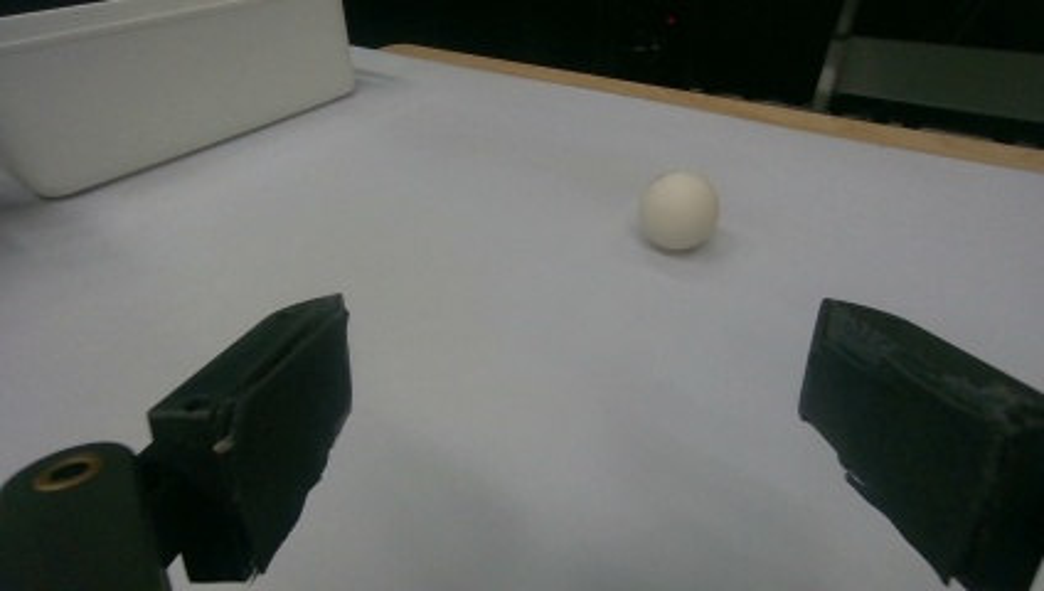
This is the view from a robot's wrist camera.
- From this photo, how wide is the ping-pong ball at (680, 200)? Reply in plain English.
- 3.7 cm or so.
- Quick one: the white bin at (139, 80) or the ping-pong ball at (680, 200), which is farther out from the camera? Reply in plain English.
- I'd go with the white bin.
